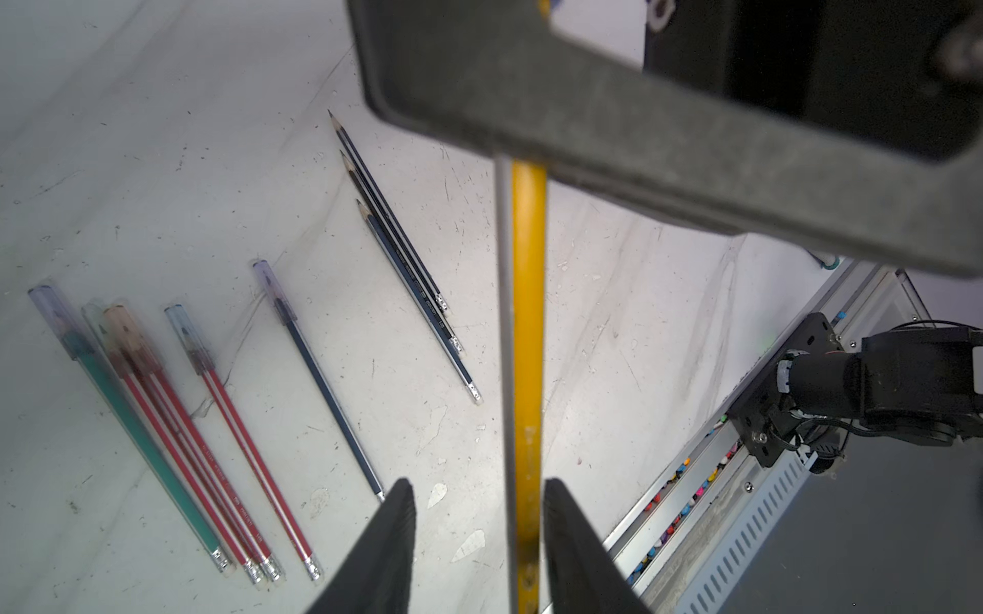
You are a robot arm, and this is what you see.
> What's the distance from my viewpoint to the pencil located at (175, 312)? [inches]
9.2 inches
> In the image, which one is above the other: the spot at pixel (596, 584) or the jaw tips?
the jaw tips
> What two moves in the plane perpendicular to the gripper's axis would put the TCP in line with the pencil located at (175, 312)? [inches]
left: 8.2 inches and down: 0.9 inches
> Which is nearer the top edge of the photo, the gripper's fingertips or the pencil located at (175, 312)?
the pencil located at (175, 312)
